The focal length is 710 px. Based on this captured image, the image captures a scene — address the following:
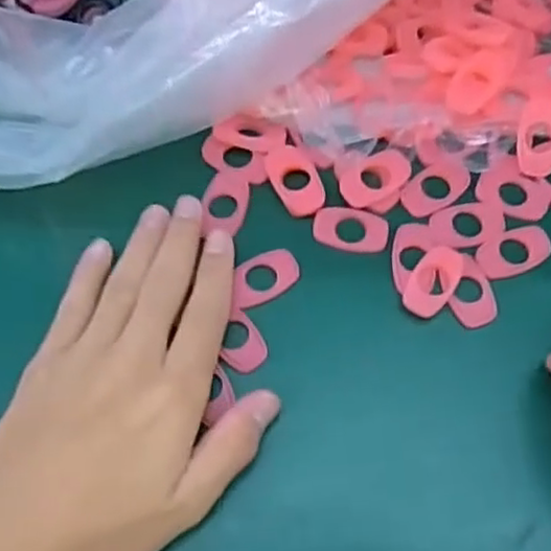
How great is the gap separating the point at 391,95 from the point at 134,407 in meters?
0.182

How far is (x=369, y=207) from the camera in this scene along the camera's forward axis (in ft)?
1.039

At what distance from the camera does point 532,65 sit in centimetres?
34.5

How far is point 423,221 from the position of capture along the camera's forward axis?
1.029 ft

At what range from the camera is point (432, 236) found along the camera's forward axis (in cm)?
30.9

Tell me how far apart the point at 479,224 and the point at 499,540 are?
134 millimetres

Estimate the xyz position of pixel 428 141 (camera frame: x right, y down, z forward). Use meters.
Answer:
(0.068, -0.059, 0.325)

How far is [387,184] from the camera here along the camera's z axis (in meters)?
0.319

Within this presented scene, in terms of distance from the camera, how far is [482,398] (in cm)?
28.6

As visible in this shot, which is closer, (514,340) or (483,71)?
(514,340)

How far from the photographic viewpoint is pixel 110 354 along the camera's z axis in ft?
0.893

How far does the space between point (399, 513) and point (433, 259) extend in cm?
10.7

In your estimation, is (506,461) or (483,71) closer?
(506,461)

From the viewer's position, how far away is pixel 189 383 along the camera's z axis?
268 mm

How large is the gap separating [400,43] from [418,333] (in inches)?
5.64

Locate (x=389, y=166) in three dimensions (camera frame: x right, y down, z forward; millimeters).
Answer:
(50, -47, 320)

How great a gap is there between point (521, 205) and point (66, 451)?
216 millimetres

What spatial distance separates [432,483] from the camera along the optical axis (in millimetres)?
280

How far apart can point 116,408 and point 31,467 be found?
0.035 meters

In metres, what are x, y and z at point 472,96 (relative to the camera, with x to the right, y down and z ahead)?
(0.086, -0.077, 0.320)
